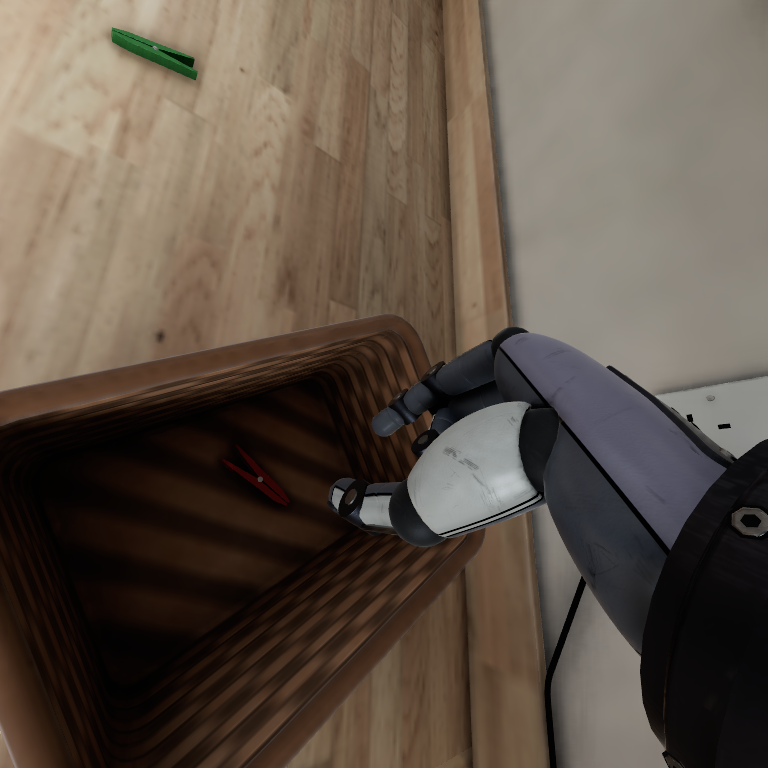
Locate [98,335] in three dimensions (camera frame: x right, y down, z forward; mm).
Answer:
(-231, -39, 291)

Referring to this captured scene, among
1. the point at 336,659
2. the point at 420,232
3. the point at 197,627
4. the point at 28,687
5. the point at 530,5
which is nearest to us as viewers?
the point at 28,687

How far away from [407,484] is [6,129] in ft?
1.395

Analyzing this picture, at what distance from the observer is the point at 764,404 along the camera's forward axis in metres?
0.302

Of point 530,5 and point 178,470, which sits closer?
point 178,470

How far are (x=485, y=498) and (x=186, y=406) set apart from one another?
25.2 centimetres

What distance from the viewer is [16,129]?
289 mm

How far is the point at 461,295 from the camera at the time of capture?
1.969 feet

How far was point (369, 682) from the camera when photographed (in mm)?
366

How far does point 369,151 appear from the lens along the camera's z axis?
565 mm

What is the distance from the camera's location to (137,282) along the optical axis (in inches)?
12.51

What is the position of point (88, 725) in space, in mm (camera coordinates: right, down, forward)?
(-140, 162, 170)

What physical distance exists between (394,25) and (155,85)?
57.8 cm

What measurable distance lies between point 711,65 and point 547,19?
1.143 feet

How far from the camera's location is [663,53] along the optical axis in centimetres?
44.1

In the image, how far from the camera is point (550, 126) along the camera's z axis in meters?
0.553

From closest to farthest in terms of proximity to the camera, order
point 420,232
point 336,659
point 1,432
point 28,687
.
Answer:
1. point 28,687
2. point 1,432
3. point 336,659
4. point 420,232

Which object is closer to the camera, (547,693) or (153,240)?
(153,240)

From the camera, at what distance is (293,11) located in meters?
0.529

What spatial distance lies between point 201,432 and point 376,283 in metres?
0.305

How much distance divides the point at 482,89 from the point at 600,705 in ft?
3.038

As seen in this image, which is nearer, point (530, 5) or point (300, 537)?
point (300, 537)

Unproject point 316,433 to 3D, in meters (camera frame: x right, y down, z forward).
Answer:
(-0.072, 0.053, 0.385)
